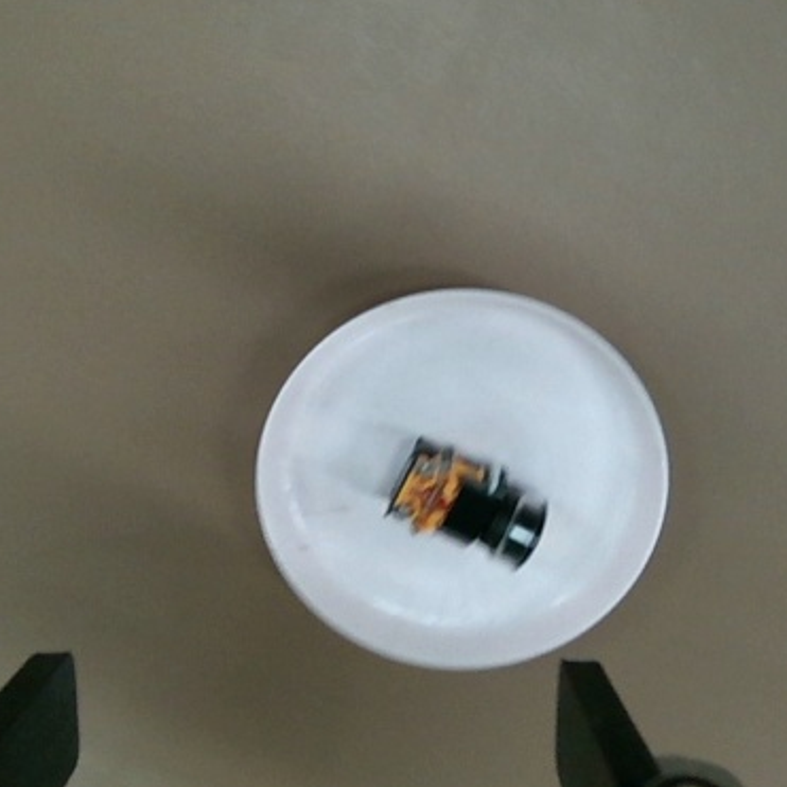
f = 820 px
[request] In the robot's wrist image, does the tool tip move up or down to aim at the white plate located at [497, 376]?
[reply] Up
[request] How far from the camera would you say the white plate is, in cm?
[reply] 36.1cm
[request] Test item: indicate whether the white plate is located left or right of the gripper.
[reply] Right
